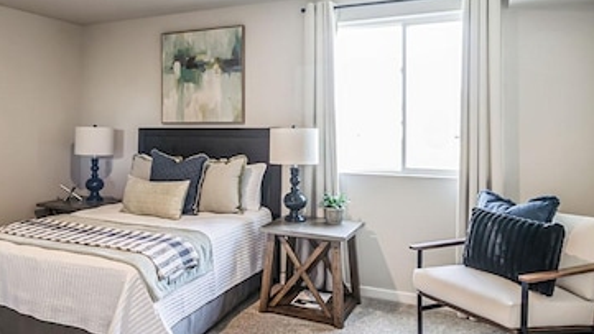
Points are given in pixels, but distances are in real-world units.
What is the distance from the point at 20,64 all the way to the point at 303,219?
276 cm

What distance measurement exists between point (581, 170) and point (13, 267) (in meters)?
3.47

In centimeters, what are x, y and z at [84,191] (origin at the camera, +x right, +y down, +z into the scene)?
(-207, 24, 498)

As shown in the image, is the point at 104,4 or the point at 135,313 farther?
the point at 104,4

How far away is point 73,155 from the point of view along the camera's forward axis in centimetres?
498

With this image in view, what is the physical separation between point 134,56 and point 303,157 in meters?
2.07

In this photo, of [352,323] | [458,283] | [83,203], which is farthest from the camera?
[83,203]

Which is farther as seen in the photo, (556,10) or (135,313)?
(556,10)

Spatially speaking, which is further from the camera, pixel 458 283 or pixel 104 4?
pixel 104 4

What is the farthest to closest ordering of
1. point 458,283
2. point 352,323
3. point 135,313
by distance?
1. point 352,323
2. point 458,283
3. point 135,313

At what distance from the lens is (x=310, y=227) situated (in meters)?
3.72

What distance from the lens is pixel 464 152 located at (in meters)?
3.76

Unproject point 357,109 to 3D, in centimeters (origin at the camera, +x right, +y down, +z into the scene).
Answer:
(45, -44, 424)

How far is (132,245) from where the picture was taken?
2799 mm

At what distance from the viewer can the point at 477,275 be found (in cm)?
306

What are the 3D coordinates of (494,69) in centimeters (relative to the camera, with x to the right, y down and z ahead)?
(124, -62, 369)

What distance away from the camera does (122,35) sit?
4866 mm

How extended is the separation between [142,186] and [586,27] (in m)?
3.08

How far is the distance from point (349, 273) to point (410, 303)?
1.58 ft

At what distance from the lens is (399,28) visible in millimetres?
4127

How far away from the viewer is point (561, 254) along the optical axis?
3004 millimetres

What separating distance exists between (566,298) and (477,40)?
173 centimetres

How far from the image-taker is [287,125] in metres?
4.29
